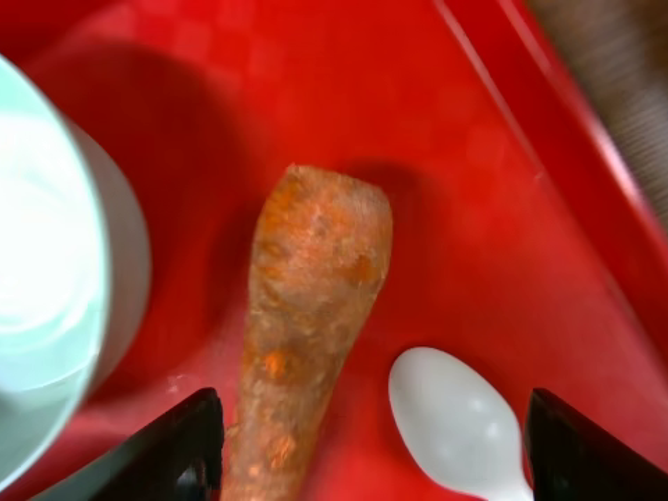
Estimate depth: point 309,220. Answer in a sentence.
The distance between the camera and point 309,220 comes out to 10.8 cm.

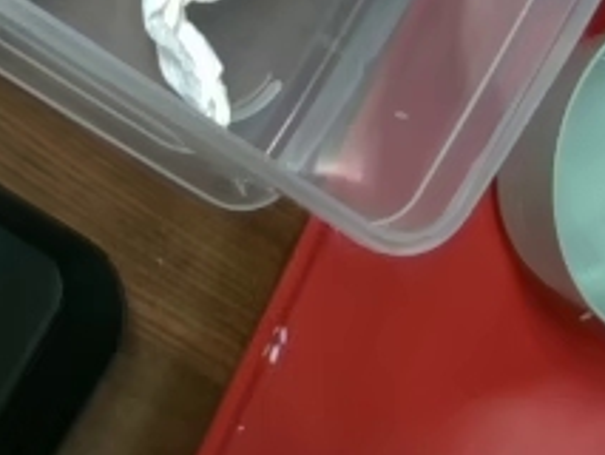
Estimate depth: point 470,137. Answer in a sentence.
The distance between the camera and point 470,137 comes out to 23.2 cm.

